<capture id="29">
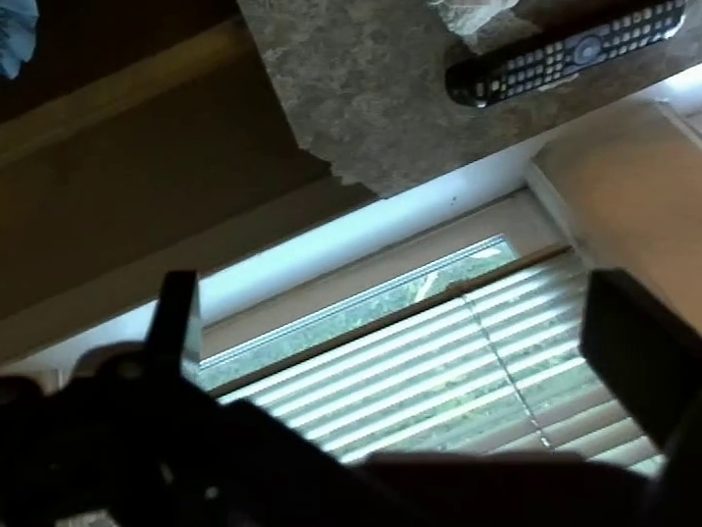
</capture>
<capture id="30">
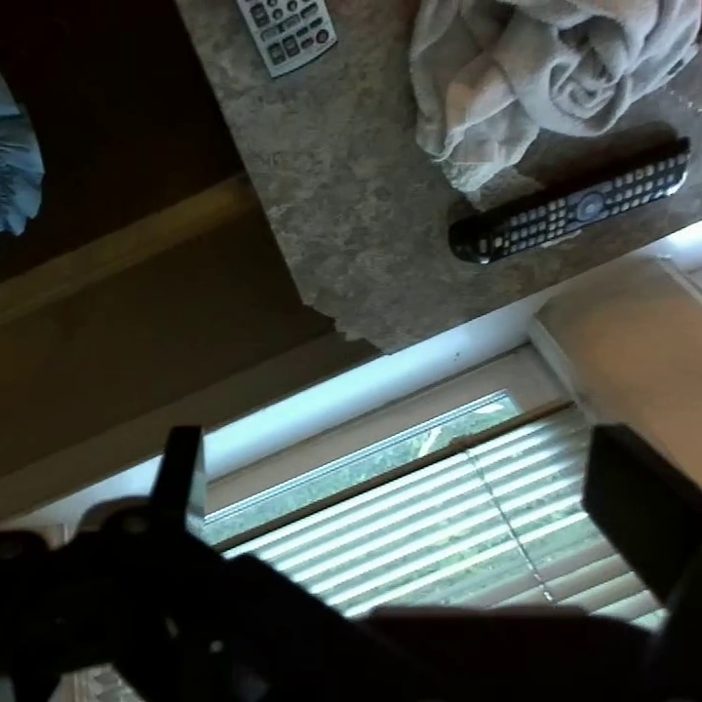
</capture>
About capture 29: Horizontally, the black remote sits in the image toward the right.
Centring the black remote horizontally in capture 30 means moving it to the left.
